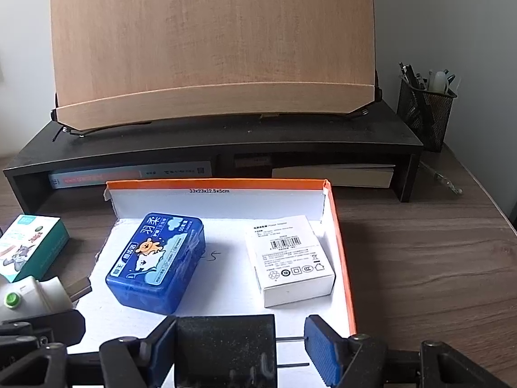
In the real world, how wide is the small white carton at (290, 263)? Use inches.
2.3 inches

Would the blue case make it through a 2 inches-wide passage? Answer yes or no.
no

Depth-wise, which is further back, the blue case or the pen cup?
the pen cup

